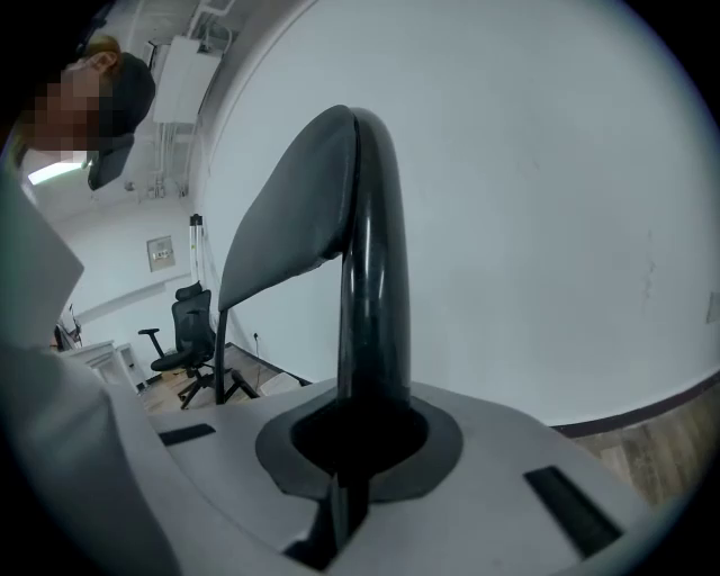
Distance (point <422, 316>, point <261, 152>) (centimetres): 95.9
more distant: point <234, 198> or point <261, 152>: point <234, 198>
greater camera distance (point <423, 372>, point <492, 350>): point <423, 372>
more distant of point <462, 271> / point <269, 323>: point <269, 323>
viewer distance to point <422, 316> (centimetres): 41.9
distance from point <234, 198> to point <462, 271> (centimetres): 128.6
